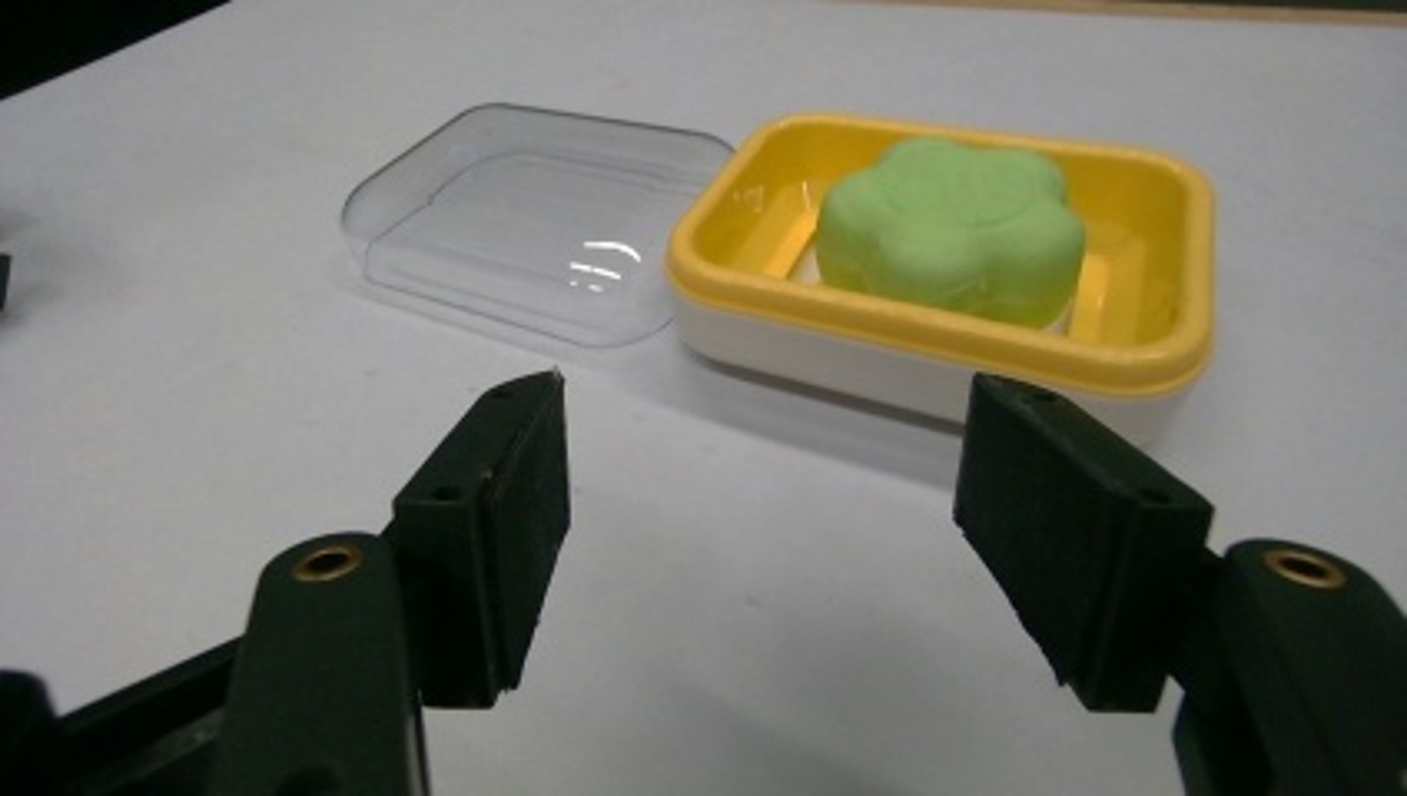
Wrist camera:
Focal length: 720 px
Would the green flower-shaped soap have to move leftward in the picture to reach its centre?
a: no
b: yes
b

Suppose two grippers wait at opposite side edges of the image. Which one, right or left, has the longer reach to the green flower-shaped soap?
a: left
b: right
a

